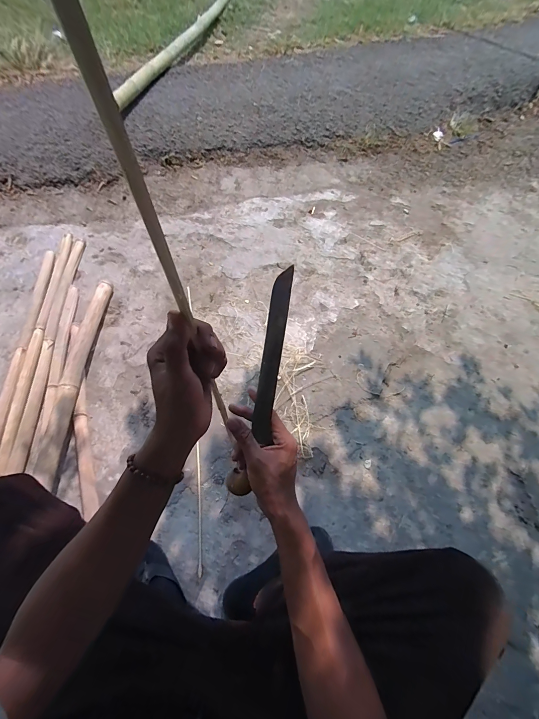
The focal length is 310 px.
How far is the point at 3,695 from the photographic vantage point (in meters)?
0.27

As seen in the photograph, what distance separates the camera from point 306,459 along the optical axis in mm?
923

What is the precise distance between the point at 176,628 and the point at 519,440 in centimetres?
104.2

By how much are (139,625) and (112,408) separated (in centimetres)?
69.8

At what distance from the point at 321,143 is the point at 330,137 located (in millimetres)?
85

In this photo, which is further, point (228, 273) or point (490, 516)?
point (228, 273)

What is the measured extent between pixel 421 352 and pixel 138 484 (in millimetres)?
1071

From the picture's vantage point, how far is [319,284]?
130.2 cm

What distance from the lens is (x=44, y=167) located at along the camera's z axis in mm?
1676

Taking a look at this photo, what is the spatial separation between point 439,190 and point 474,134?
776 mm

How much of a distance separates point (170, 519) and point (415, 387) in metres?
0.85

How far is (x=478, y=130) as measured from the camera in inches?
82.11

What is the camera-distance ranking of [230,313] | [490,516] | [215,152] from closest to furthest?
1. [490,516]
2. [230,313]
3. [215,152]

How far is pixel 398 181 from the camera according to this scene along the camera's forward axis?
1777mm

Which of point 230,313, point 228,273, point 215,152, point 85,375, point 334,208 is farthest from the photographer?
point 215,152

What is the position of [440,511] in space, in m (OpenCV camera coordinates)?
(0.459, 0.409, 0.847)

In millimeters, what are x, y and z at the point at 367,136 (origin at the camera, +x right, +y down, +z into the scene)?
(606, -1386, 1951)

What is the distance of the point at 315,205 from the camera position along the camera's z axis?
1.65 m

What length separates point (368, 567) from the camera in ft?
1.68

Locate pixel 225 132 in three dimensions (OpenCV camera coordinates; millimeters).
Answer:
(-258, -1328, 1844)

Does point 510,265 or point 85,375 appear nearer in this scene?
point 85,375

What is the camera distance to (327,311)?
122.5cm

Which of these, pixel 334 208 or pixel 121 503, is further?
pixel 334 208
